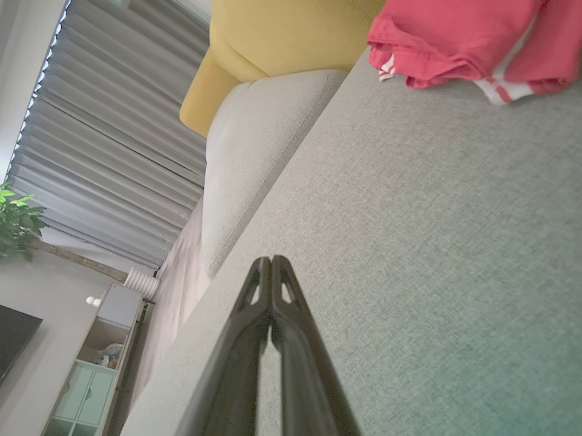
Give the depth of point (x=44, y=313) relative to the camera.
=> 2.45 meters
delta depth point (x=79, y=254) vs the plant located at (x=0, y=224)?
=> 0.77 meters
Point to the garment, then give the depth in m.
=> (x=461, y=40), 0.17 meters
